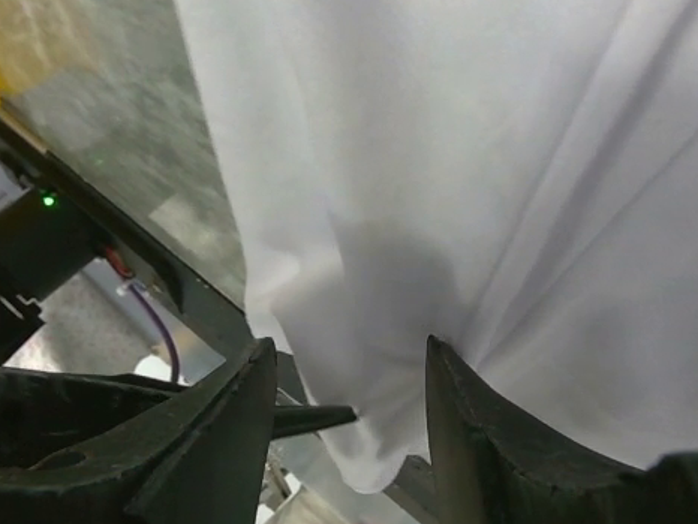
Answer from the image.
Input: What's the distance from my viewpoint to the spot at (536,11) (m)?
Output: 0.083 m from the camera.
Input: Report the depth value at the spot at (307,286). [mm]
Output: It's about 179 mm away.
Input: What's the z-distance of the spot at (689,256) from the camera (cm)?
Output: It's about 9.2 cm away.
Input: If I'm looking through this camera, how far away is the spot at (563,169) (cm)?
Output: Somewhere near 9.6 cm.
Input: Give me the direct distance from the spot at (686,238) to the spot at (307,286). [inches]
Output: Somewhere around 4.4 in.
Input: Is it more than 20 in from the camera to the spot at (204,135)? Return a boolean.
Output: false
